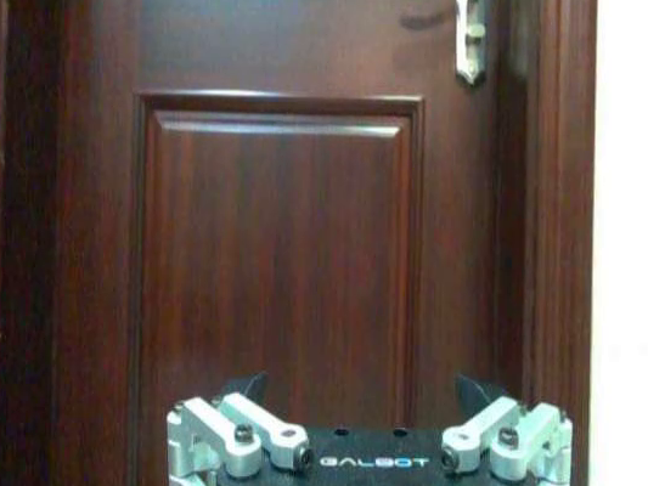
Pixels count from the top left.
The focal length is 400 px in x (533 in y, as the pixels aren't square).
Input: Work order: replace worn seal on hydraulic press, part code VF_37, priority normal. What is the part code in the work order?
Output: The part code is VF_37.
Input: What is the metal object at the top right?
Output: It is a door handle.
Input: Looking at this photo, what's the depth of the door at (276, 261)?
Output: Maybe 0.618 m.
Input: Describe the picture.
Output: A robot gripper is in front of a dark reddish-brown wooden door with a metal handle, beside a white wall.
Input: what is distance of pixel (292, 37) to the camera
Output: Maybe 0.626 m.
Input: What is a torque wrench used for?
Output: Tightening bolts to a set torque
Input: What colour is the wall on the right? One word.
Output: White
Input: For this image, determine the depth of pixel (12, 23).
Output: It's roughly 0.557 m from the lens.
